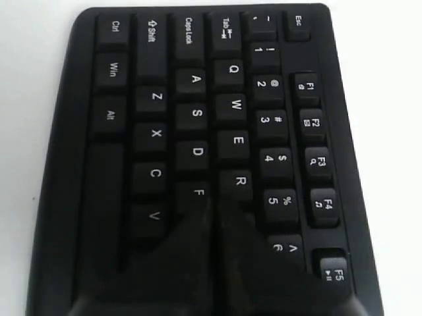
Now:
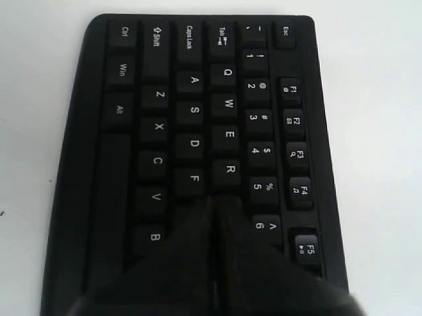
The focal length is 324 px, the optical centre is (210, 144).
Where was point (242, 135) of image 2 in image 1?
[253, 140]
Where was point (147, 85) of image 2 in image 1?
[142, 86]
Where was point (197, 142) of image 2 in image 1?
[201, 150]
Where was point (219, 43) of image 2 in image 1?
[223, 36]
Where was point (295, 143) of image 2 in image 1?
[315, 148]
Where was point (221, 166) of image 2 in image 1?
[230, 178]
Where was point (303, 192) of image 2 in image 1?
[327, 206]
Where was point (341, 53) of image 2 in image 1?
[360, 45]
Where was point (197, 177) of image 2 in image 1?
[202, 191]
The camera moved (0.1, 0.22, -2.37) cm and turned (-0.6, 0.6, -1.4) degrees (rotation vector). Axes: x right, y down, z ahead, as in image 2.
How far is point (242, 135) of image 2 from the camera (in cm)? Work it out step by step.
In image 1: (253, 140)
Lens distortion: small
Corrected for the turn = (253, 140) rotated by (0.6, -0.6, 1.4) degrees = (250, 138)
Parallax in x = 250 - 242 = 8 px, too small to triangulate
Depth by eye: about 17.5 cm
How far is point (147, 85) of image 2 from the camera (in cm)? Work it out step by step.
In image 1: (142, 86)
Lens distortion: small
Corrected for the turn = (142, 86) rotated by (0.6, -0.6, 1.4) degrees = (140, 81)
Parallax in x = 140 - 147 = -7 px, too small to triangulate
Depth by eye: about 18.0 cm
